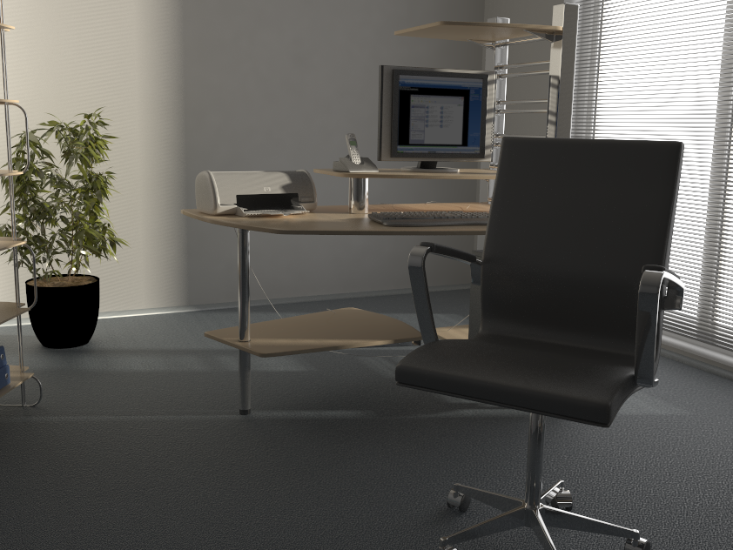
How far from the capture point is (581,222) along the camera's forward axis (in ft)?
6.61

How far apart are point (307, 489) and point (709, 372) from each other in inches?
83.2

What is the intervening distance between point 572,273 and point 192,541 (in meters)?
1.20

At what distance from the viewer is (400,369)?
1.75 meters

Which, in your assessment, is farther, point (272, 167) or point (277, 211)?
point (272, 167)

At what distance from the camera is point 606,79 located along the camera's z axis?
4.27 m

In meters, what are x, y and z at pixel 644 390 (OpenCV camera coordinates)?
(1.17, 0.49, 3.24)

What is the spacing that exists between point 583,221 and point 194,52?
2.91 meters

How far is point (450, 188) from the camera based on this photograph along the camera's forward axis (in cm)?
510

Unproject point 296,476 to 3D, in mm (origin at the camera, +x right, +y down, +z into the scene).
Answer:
(-215, 620, 2391)

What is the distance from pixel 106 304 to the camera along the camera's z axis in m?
4.29

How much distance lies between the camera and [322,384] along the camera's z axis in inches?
128

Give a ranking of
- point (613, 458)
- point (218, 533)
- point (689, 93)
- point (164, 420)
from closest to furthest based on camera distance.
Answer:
1. point (218, 533)
2. point (613, 458)
3. point (164, 420)
4. point (689, 93)

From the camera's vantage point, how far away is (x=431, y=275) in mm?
5154

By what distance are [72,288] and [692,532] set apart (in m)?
2.78

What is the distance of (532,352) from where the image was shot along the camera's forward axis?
190 centimetres

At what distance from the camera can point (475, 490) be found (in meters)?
2.12

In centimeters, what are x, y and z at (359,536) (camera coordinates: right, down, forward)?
(-2, 69, 205)

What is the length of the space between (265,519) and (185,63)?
289cm

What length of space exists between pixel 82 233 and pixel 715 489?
2.82 metres

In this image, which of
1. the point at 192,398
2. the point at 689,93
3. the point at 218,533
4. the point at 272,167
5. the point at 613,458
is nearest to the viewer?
the point at 218,533

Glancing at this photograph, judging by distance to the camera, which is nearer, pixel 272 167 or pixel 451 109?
pixel 451 109

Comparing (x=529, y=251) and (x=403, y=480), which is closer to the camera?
(x=529, y=251)
